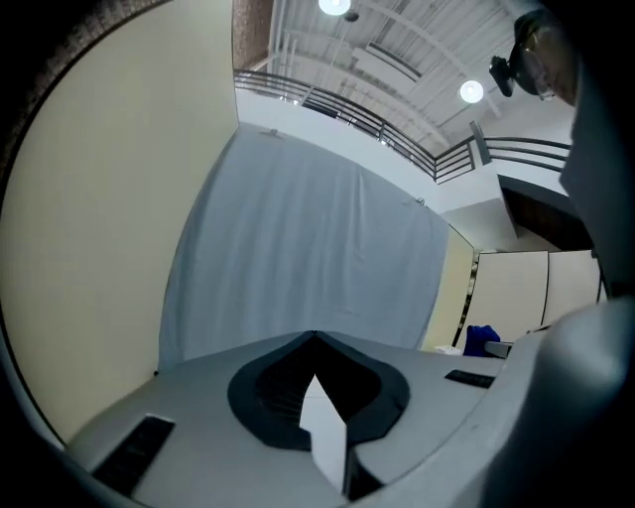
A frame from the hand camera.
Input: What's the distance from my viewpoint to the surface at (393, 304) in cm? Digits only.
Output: 96.2
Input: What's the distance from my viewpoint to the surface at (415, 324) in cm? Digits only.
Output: 100.1
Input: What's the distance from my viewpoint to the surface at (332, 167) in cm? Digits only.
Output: 94.2
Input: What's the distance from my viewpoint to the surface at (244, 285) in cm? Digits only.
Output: 76.6
